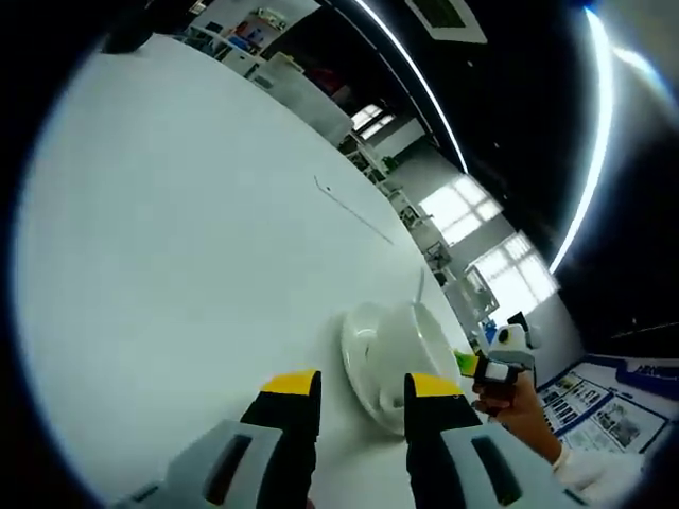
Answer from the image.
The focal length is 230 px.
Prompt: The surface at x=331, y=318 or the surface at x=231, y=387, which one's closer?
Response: The surface at x=231, y=387, I think.

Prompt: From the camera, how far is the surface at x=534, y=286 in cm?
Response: Looks like 353 centimeters.

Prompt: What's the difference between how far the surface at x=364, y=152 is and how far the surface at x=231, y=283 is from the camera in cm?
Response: 371 centimeters behind.

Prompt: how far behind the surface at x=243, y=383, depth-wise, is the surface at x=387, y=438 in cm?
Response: Roughly 6 centimeters farther from the camera.

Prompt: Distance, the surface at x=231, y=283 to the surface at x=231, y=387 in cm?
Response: 7 centimeters or so.

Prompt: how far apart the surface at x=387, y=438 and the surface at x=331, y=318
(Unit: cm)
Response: approx 13 centimeters

